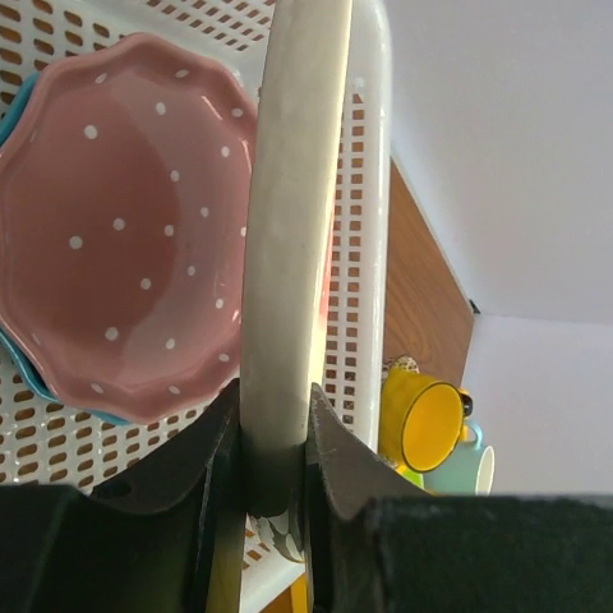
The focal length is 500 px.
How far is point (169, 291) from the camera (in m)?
0.272
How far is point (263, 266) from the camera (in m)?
0.094
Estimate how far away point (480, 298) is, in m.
0.930
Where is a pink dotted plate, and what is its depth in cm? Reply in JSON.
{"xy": [119, 181], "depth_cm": 23.9}
